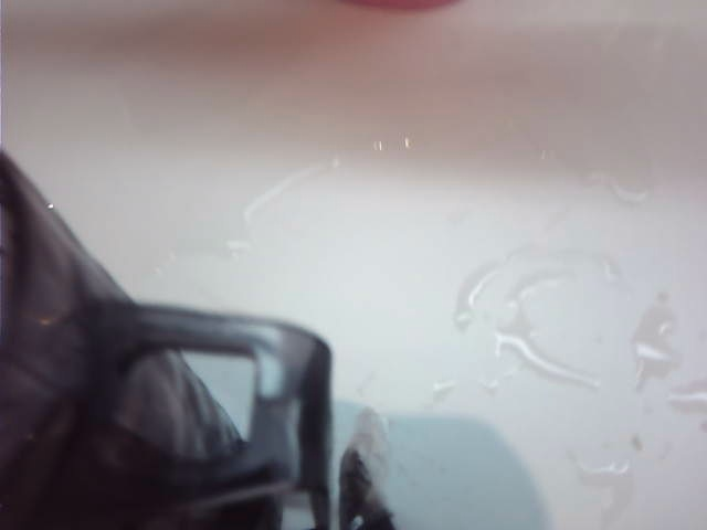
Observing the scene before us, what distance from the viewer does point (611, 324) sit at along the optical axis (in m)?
0.145

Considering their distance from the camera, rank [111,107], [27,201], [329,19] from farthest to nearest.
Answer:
[329,19] > [111,107] > [27,201]

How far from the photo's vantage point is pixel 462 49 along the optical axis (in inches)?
8.60

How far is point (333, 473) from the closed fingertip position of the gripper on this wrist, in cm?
3.8

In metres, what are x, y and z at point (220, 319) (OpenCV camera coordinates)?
(-0.043, 0.018, 0.157)

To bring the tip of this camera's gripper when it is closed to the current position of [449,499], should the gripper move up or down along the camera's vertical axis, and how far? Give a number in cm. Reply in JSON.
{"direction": "down", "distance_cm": 2.1}

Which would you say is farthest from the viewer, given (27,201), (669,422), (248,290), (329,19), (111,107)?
(329,19)

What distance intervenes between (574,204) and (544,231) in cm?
1.6

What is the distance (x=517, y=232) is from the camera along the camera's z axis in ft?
0.542

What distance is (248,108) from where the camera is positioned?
8.22 inches

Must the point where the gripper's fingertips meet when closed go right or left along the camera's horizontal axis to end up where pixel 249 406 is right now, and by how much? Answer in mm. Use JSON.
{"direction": "left", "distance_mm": 22}

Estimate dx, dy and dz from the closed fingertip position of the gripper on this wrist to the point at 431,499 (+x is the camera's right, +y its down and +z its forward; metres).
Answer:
(0.027, 0.021, 0.029)

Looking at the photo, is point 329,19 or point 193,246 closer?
point 193,246

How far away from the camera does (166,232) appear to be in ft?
0.581

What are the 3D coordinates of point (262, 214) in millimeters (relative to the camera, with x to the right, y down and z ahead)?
(-35, -17, 178)

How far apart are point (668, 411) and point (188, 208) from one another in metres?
0.162

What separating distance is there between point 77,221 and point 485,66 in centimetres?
17.1

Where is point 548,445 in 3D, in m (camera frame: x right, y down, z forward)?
(0.048, 0.047, 0.130)

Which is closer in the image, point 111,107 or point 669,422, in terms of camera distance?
point 669,422

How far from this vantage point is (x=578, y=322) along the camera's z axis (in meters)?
0.147

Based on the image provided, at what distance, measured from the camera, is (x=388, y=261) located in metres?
0.163

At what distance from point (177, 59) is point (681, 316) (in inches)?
8.81

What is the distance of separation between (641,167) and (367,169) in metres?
0.095

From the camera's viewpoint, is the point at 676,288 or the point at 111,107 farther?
the point at 111,107

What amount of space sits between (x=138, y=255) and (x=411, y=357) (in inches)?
3.91

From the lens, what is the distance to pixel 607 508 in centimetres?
12.1

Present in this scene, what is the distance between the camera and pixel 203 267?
0.550ft
